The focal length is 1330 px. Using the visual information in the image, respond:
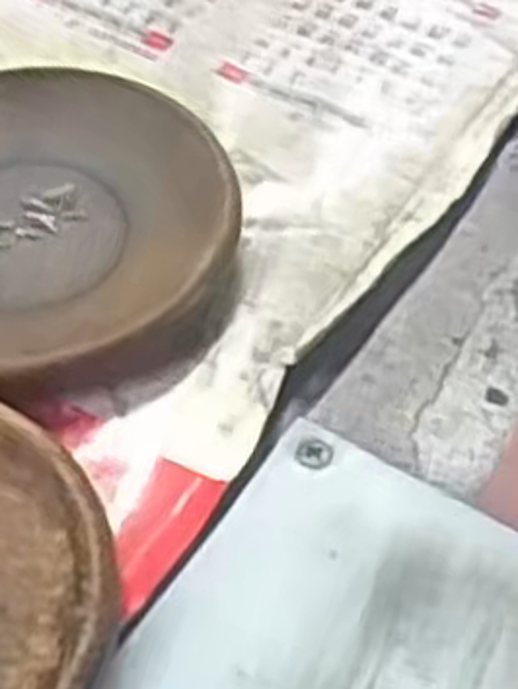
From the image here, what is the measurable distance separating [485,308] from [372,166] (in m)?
0.056

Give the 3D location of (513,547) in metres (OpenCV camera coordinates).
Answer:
(0.056, 0.045, 0.299)

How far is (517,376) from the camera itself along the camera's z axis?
0.340m

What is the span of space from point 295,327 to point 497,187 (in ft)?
0.265

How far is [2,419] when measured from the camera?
0.308m

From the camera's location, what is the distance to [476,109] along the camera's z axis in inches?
15.71

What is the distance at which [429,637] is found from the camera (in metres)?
0.286

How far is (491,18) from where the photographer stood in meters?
0.426

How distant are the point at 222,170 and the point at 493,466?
110mm

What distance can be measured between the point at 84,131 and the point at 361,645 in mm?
175

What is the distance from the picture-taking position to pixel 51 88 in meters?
0.389

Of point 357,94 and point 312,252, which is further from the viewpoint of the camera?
point 357,94

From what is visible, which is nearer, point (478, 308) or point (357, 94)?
point (478, 308)

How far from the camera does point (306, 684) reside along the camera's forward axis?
0.277 meters

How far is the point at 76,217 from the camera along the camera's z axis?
0.368 meters

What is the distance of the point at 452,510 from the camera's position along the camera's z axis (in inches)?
11.98

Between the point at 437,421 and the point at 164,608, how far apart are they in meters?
0.086

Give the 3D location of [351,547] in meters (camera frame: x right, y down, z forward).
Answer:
(0.020, 0.044, 0.296)

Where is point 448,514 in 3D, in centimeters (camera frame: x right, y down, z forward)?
(4.3, 3.8, 30.3)

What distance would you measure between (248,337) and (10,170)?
89 mm
